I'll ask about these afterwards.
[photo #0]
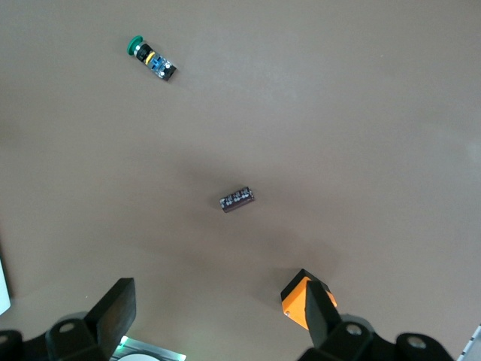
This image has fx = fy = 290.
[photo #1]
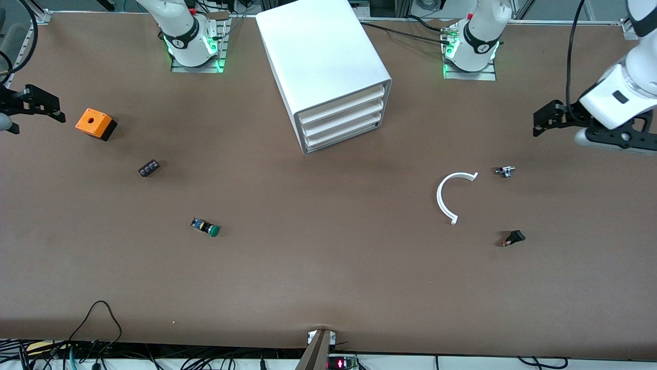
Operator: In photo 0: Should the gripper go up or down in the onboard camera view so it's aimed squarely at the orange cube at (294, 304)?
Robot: down
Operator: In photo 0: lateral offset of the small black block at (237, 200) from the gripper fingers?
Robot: right by 0.004 meters
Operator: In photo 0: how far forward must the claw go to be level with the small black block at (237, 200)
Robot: 0.386 meters
